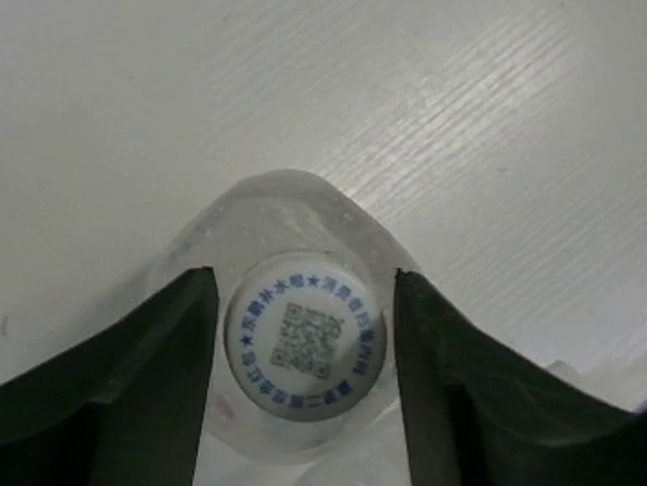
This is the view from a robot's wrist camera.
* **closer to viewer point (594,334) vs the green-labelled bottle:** Not in this picture.
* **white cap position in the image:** (308,338)
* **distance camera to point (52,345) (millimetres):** 309
